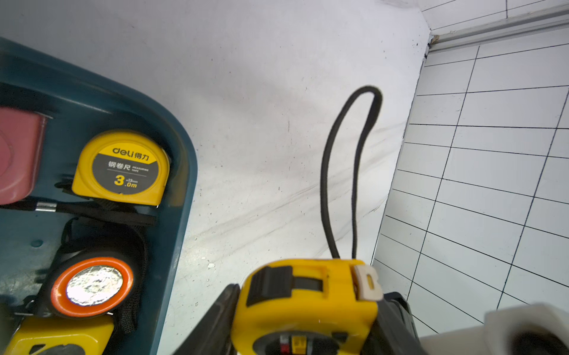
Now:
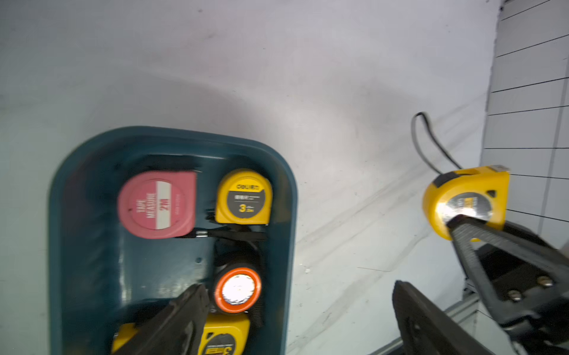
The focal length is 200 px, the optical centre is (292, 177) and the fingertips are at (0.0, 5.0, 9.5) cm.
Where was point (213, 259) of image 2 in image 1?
[60, 244]
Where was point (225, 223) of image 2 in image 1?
[88, 196]
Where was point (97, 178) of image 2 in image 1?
out of view
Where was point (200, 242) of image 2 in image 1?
[43, 218]
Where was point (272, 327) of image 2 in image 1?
[143, 332]
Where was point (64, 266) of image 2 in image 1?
out of view
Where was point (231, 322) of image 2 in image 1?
[82, 328]
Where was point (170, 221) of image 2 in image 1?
out of view
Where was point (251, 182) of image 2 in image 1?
[137, 148]
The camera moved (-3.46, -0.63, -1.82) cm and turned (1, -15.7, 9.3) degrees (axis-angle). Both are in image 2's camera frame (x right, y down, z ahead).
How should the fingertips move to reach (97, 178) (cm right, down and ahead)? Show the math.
Same point in image 1: out of view, so can't triangulate
Depth by eye ~ 15.9 cm
Right of the camera = (x - centre x) * depth / focal length = (97 - 292) * 15.9 / 200 = -15.5 cm
Down from the camera = (y - centre y) * depth / focal length = (178 - 177) * 15.9 / 200 = 0.1 cm
Offset = (right, down, depth) - fingertips = (-15.5, 0.1, 15.9) - (0.0, 5.0, 9.5) = (-15.5, -4.9, 6.4) cm
Between the fingers? no
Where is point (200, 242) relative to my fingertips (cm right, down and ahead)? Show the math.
Same point in image 1: (43, 218)
Lens distortion: small
Corrected for the turn = (43, 218) rotated by (-1, 15.7, -9.3) degrees = (155, 239)
Disparity in x = 155 - 200 = -45 px
Pixels from centre = 155 - 292 = -137 px
Depth = (focal length * move right - pixels from centre * move ahead) / disparity = (200 * (-3.46) - (-137) * (-1.82)) / (-45) = (-692 - 249.34) / (-45) = -941.34 / (-45) = 20.9 cm
Right of the camera ~ -9.6 cm
Down from the camera ~ 6.3 cm
Offset = (right, down, depth) - fingertips = (-9.6, 6.3, 20.9) - (0.0, 5.0, 9.5) = (-9.6, 1.3, 11.4) cm
Between the fingers? no
